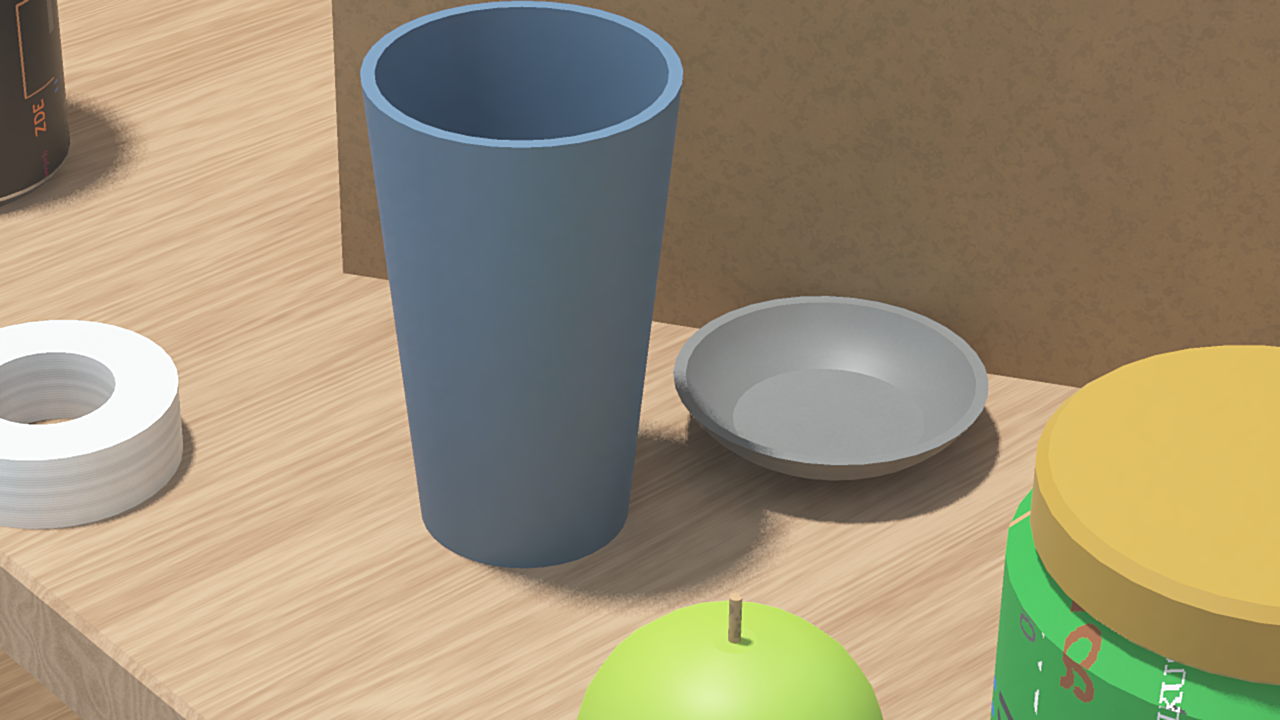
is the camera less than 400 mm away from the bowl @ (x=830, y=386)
No
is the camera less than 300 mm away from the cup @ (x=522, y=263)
No
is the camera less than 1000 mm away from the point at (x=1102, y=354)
Yes
